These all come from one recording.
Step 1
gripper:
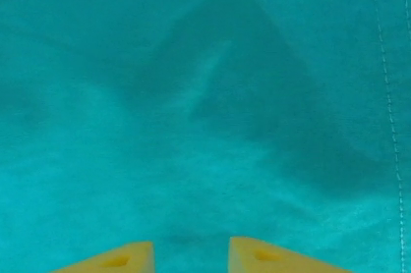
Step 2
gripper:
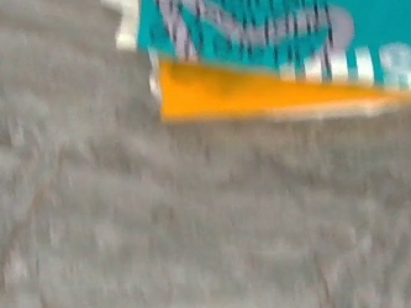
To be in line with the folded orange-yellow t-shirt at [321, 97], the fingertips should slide 8.4 cm to the right.
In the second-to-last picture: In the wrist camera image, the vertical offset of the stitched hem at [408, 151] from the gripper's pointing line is 1.3 cm up.
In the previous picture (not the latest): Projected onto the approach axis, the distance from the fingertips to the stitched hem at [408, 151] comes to 2.8 cm.
